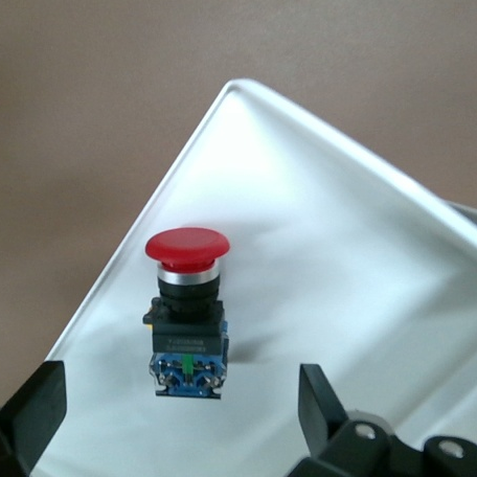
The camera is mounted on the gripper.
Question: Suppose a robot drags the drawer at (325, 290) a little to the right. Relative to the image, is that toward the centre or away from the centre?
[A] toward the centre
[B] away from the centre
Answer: [B] away from the centre

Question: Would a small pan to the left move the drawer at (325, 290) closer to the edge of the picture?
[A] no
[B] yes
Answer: [B] yes

